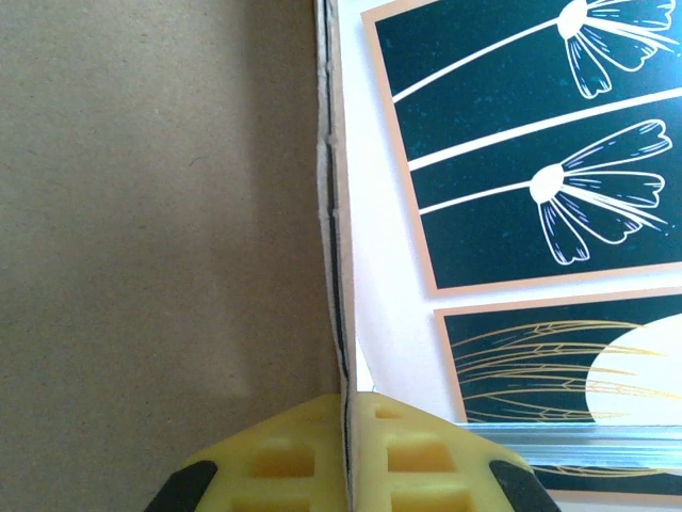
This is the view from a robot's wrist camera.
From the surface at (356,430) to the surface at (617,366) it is 0.59 m.
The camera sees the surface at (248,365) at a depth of 0.12 m.
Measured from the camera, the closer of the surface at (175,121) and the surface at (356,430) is the surface at (356,430).
